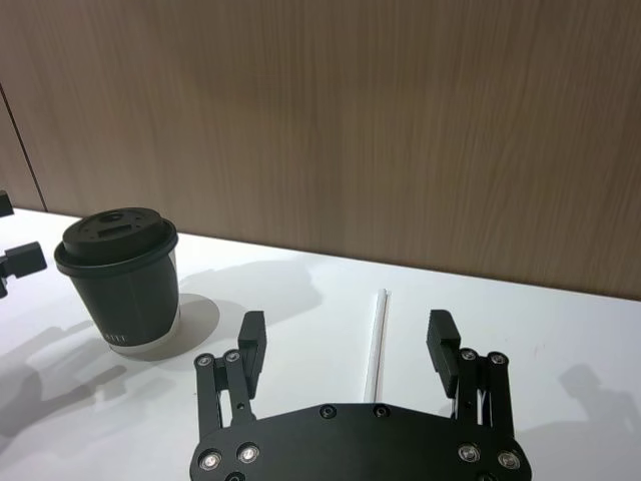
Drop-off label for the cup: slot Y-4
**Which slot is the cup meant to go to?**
Slot Y-4

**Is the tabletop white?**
Yes, the tabletop is white.

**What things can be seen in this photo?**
There is a dark cup with a black lid, a thin white stick that looks like a straw, a white surface, a wood-grain panel and black gripper parts.

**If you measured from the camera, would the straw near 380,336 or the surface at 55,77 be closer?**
the straw near 380,336

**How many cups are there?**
There is one cup.

